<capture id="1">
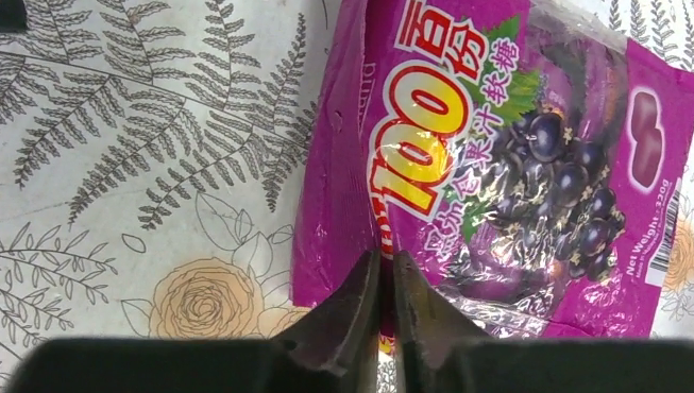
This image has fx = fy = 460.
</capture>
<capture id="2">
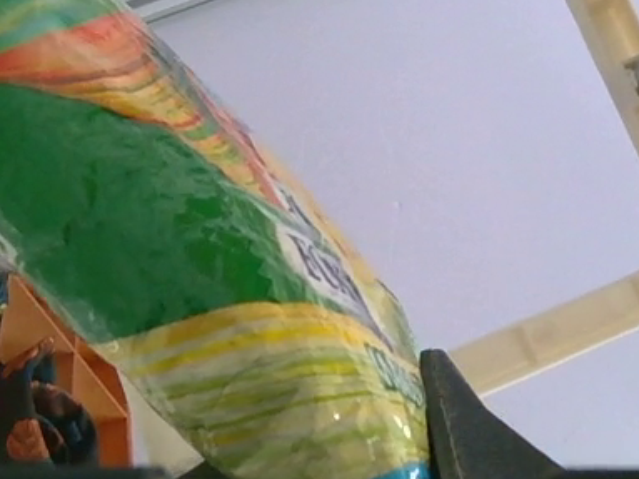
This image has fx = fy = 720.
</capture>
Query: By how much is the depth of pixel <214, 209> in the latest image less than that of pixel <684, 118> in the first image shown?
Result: 3.8 inches
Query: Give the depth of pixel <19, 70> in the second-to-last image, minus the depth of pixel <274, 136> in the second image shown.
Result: -21.0 inches
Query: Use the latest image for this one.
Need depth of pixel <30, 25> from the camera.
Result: around 3.3 inches
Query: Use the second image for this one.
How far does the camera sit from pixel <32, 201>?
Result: around 3.1 inches
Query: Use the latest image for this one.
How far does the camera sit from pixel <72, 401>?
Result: around 17.8 inches
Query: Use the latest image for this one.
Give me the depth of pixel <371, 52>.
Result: around 27.0 inches
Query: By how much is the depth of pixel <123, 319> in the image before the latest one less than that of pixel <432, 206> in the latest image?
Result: 20.6 inches
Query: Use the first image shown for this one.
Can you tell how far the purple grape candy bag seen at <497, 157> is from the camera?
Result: around 5.7 inches
